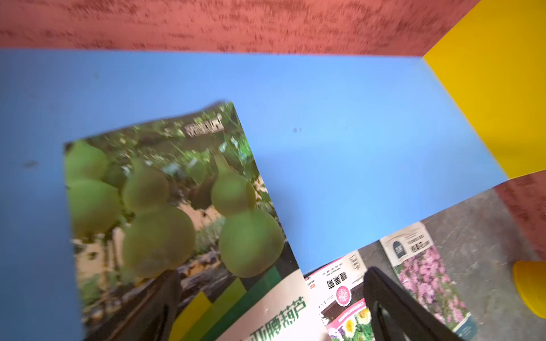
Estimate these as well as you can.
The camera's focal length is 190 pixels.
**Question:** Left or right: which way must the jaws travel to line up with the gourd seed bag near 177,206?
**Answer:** left

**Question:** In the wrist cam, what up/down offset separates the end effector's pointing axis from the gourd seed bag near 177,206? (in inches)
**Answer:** 0.5 inches up

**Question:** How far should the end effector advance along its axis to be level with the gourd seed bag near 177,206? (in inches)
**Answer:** 1.5 inches

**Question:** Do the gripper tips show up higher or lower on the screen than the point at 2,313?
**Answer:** higher

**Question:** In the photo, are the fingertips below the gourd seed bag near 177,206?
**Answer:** yes

